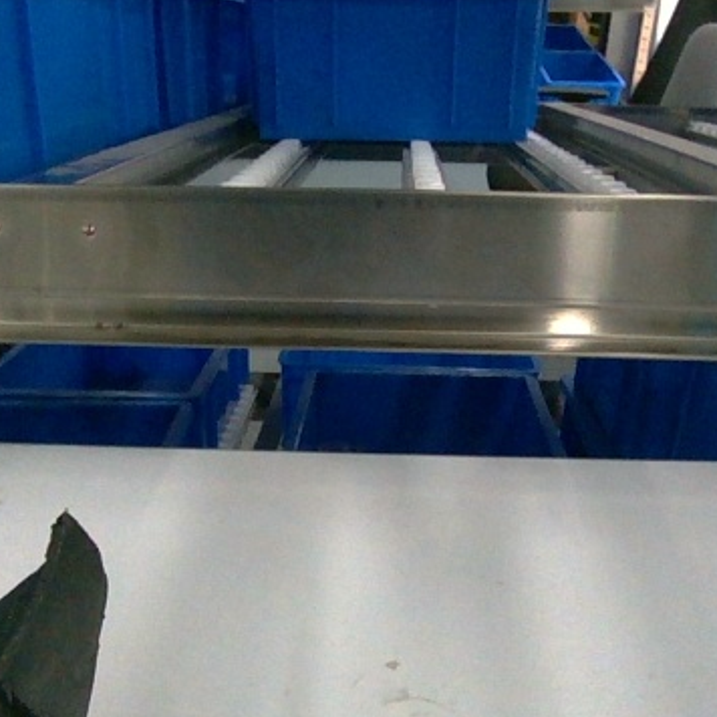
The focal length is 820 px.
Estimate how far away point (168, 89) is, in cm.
87.6
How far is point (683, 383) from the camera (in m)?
0.827
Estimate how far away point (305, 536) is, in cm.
49.0
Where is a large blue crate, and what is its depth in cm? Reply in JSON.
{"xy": [440, 83], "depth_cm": 90.1}
